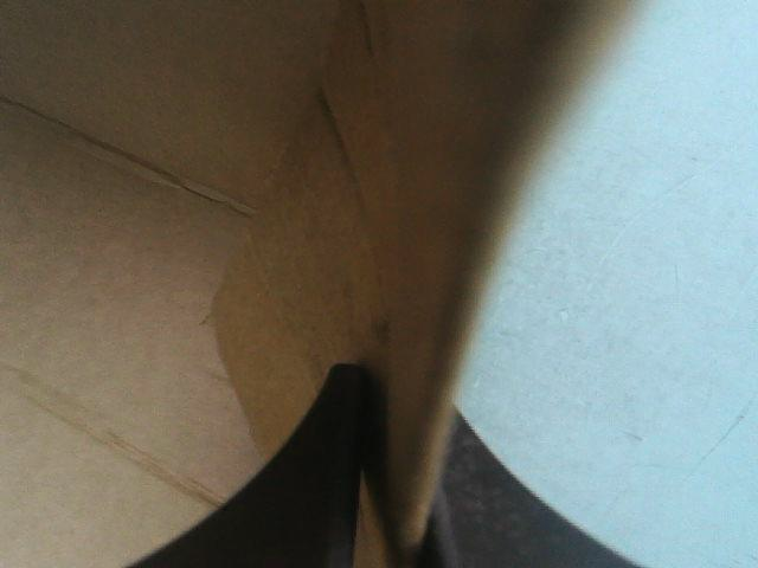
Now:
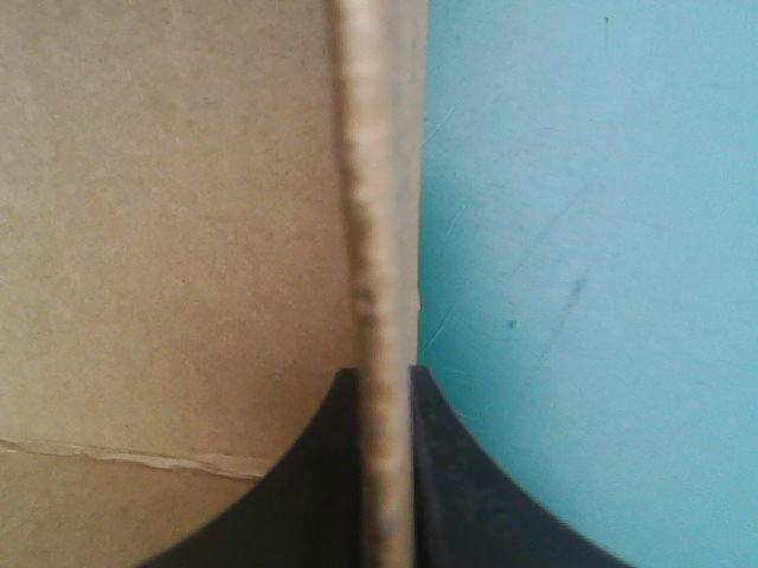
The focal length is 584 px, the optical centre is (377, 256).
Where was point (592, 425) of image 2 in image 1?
out of view
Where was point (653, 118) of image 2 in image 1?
out of view
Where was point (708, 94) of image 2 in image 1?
out of view
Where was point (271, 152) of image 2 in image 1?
out of view
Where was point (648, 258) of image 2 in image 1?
out of view
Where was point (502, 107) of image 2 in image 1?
out of view
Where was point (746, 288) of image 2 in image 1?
out of view
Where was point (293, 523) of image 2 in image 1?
on the gripper
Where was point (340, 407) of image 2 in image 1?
on the gripper
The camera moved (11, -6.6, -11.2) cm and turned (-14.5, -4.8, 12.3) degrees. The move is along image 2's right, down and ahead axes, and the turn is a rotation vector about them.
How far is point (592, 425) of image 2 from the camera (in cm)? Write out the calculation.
In image 1: out of view, so can't triangulate
Depth by eye: about 29.8 cm
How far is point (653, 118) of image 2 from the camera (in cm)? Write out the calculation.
In image 1: out of view, so can't triangulate
Depth by eye: about 31.1 cm
